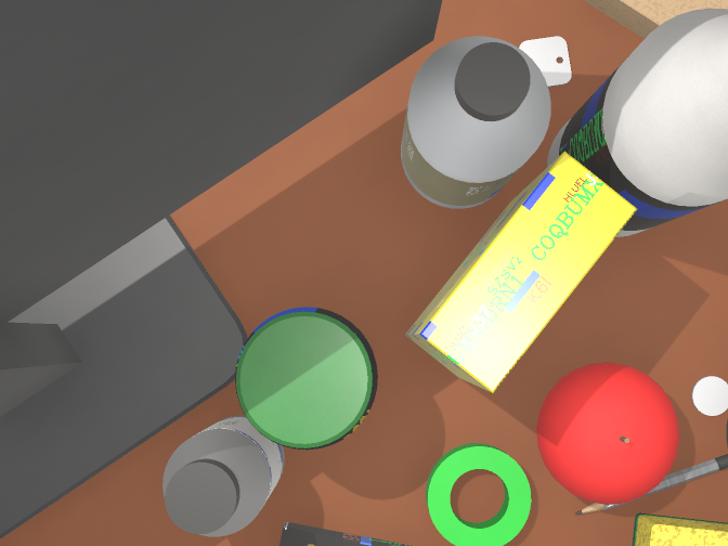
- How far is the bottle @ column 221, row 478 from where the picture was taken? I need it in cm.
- 46.8 cm
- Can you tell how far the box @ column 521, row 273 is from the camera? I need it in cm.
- 44.6 cm
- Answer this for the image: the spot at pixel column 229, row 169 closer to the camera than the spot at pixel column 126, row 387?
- yes
